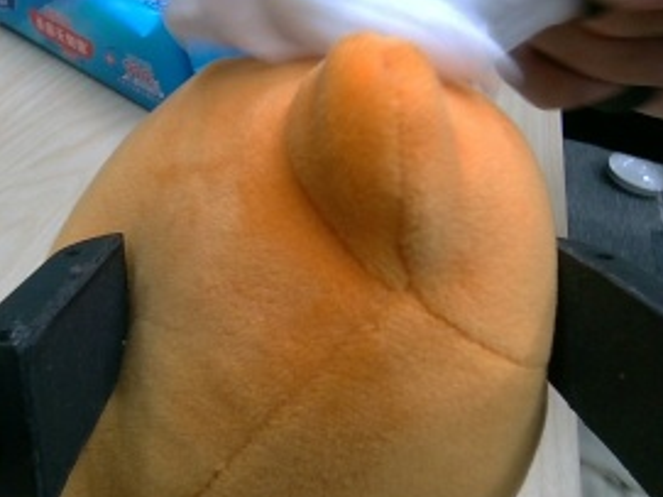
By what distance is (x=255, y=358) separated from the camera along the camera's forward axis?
73 mm

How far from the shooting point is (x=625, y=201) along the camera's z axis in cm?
148.0

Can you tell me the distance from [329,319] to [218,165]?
29 mm

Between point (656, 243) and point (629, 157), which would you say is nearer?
point (656, 243)

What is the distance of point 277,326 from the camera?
72 mm

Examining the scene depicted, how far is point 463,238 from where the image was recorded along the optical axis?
0.239 feet

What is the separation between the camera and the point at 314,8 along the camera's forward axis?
0.089m

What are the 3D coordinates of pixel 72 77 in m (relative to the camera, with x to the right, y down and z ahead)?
(-0.157, -0.104, 0.305)

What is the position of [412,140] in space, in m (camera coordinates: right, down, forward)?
(0.010, -0.014, 0.068)

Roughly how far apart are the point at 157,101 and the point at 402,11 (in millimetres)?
215

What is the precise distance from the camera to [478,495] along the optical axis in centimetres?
7.8

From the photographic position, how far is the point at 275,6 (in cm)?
8.9

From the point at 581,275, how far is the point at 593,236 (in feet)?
4.592

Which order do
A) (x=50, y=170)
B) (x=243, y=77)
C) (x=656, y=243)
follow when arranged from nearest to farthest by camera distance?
(x=243, y=77) → (x=50, y=170) → (x=656, y=243)

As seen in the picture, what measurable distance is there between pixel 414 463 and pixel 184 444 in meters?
0.032

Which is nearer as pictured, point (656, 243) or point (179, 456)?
point (179, 456)

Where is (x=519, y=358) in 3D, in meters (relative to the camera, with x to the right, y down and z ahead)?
(0.026, 0.015, 0.077)

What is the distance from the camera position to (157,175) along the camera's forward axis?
0.086 metres

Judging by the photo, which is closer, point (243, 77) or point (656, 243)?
point (243, 77)

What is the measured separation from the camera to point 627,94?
18.0 centimetres

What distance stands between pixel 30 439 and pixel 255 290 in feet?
0.108

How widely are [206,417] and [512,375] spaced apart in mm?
43

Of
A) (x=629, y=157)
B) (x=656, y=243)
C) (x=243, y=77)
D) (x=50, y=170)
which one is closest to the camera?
(x=243, y=77)
